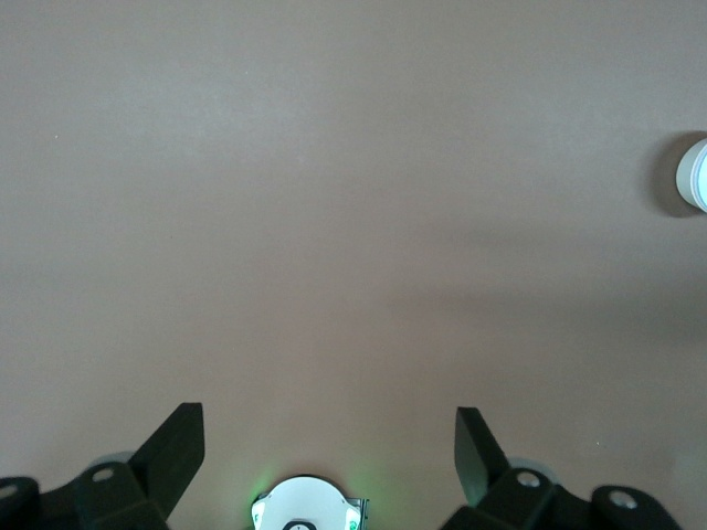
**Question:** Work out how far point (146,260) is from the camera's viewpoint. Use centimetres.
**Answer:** 64.4 centimetres

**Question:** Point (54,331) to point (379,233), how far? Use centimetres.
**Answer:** 53.7 centimetres

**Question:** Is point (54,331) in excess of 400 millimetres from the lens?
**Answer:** yes

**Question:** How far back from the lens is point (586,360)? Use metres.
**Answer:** 0.672 metres

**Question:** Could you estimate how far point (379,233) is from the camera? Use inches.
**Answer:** 24.8 inches

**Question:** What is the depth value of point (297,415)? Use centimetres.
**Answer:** 70.3 centimetres

